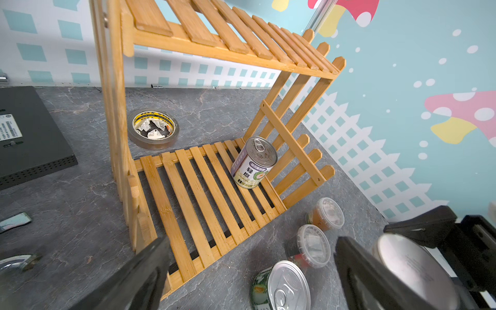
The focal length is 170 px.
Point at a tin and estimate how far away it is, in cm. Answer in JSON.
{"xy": [255, 160], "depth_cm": 33.3}
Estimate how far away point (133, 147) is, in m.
0.343
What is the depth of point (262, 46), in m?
0.164
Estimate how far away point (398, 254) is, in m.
0.223
